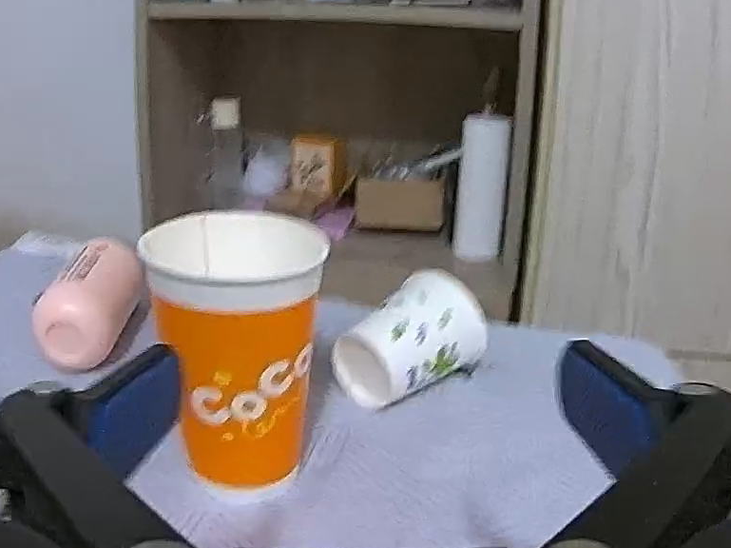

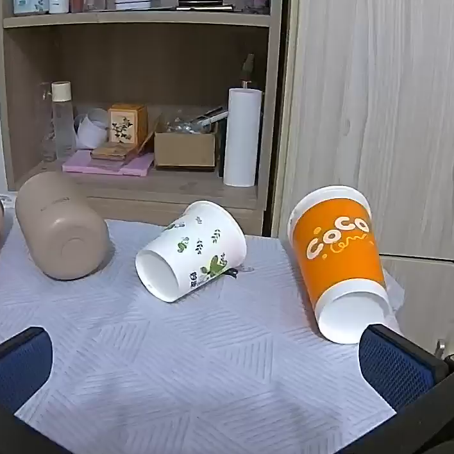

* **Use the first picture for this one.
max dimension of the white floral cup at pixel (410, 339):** 0.105 m
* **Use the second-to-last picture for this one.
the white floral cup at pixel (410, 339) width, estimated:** 0.062 m
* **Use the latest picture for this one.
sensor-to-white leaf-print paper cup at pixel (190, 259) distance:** 0.404 m
